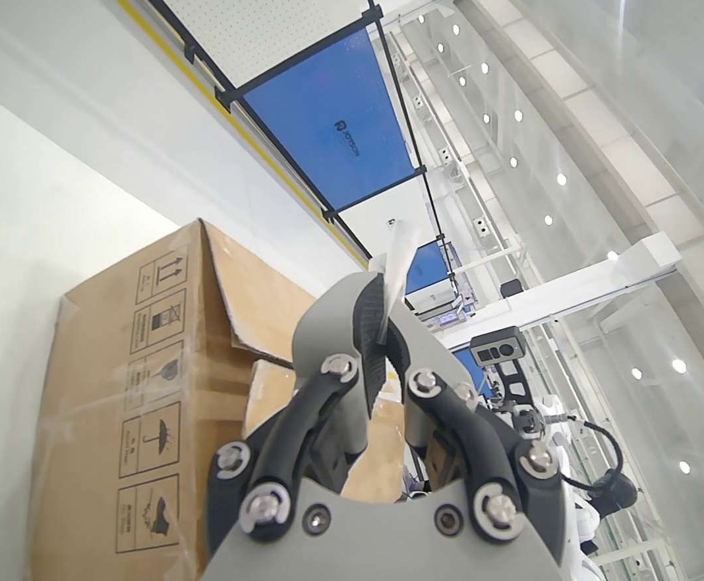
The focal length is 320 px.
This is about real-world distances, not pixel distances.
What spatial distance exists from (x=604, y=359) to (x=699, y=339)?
232.5cm

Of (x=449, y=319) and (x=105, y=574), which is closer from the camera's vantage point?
(x=105, y=574)

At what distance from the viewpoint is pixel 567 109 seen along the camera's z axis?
23.714ft

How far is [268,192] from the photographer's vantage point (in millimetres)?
2300

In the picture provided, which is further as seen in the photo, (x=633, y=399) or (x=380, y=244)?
(x=633, y=399)

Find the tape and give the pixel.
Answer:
(398,254)

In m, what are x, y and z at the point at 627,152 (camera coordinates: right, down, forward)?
(6.325, -3.211, 6.459)

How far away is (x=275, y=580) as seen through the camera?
0.176 ft

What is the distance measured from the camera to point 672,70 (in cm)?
540.3

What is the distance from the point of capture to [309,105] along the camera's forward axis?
7.542ft

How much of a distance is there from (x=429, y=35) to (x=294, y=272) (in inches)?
472.23

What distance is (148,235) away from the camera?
41.1cm

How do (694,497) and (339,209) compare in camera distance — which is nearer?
(339,209)

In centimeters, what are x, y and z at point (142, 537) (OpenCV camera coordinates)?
(-11.0, 12.8, 16.2)

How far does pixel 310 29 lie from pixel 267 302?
7.347 feet

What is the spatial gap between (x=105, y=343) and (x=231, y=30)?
2.23m

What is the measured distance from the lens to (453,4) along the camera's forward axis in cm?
941.6

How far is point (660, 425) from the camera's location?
6.74 metres
